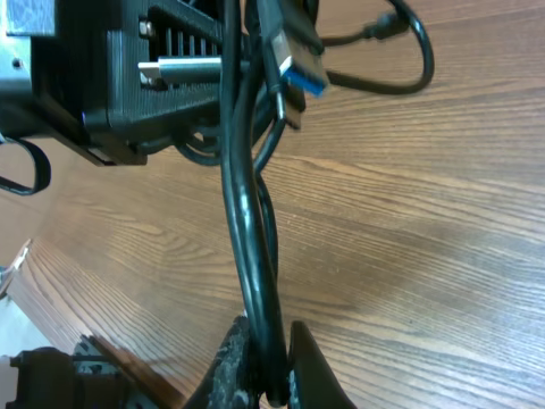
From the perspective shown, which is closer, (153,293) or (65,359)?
(65,359)

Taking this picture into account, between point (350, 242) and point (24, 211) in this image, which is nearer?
point (350, 242)

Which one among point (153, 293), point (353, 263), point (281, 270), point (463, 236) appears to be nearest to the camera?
point (463, 236)

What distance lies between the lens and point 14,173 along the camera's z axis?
2.840 ft

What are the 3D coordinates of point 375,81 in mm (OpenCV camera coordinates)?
(139, -167, 493)

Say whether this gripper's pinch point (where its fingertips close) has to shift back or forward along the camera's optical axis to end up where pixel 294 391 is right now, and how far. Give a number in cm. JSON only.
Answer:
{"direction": "back", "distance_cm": 2.9}

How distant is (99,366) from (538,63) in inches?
26.38

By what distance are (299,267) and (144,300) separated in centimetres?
28.2

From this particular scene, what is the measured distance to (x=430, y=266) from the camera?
1.189 feet

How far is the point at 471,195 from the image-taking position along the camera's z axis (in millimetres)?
367

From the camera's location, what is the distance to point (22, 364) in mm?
394

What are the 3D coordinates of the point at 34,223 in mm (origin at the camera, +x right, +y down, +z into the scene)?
(-584, 46, 915)

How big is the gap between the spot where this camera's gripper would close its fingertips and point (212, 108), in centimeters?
9.8

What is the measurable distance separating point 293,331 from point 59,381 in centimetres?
43.6

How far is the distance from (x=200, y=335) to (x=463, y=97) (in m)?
0.441

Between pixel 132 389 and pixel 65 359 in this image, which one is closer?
pixel 65 359

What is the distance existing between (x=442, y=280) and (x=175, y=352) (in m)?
0.360

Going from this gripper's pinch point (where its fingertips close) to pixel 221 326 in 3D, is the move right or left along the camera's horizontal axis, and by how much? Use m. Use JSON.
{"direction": "left", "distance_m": 0.068}

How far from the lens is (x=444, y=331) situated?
13.16 inches

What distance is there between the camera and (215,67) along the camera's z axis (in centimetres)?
14.3

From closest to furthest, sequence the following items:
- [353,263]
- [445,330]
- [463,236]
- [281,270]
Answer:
[445,330]
[463,236]
[353,263]
[281,270]

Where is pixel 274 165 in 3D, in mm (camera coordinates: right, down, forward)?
(3, -57, 538)

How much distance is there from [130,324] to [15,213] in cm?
51.1

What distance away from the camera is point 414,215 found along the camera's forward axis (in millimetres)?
391

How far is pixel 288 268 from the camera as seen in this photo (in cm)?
45.6

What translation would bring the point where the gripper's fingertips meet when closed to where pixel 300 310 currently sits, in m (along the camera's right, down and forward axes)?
(0.030, 0.088, 0.330)

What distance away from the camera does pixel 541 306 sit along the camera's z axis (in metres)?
0.301
